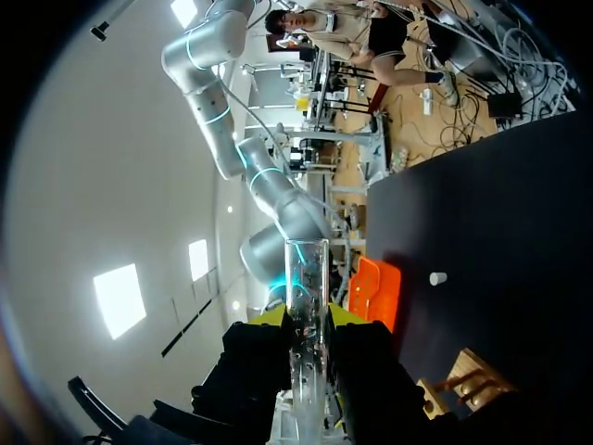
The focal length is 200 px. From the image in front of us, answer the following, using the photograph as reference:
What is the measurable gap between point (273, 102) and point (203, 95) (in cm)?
585.0

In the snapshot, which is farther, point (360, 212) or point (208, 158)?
point (208, 158)

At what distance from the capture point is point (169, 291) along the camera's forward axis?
1.986 m

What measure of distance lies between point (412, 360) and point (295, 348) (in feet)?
1.182

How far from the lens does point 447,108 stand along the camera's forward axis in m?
0.879

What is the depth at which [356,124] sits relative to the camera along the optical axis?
2.911 metres

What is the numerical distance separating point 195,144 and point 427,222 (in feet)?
10.892

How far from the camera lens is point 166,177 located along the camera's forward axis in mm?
1946

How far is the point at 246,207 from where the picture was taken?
16.888 ft

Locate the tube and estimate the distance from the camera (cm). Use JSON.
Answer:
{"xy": [305, 307], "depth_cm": 13.1}

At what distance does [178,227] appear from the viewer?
7.581ft

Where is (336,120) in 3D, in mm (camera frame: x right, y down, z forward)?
(755, -2770, 4303)

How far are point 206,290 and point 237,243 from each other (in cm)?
197.5

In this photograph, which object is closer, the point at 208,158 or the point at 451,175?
the point at 451,175

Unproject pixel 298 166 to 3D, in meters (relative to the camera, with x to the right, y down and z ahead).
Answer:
(-0.202, -1.748, 5.024)

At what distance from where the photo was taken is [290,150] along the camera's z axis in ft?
17.040

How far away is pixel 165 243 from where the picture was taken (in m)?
2.004
